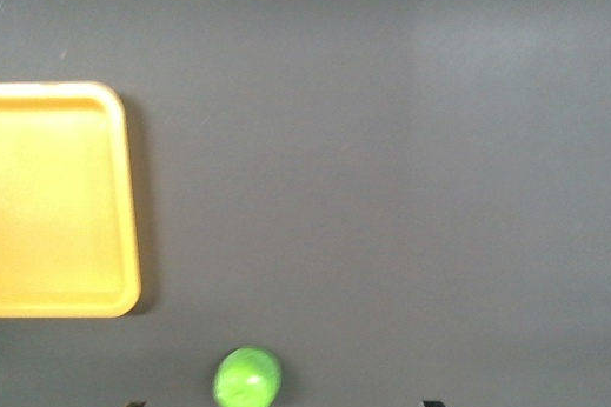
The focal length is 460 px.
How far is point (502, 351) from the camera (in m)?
0.57
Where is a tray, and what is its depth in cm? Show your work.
Pixel: (33, 238)
Edge pixels: (31, 84), (33, 316)
Size in the image = sqrt((33 - 31)^2 + (316 - 84)^2) = 232 px
Actual size ≈ 27.1 cm
Distance from the camera = focal length * actual size / size in the image = 460 * 27.1 / 232 = 53.7 cm
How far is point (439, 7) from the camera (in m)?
0.49
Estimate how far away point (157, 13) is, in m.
0.50
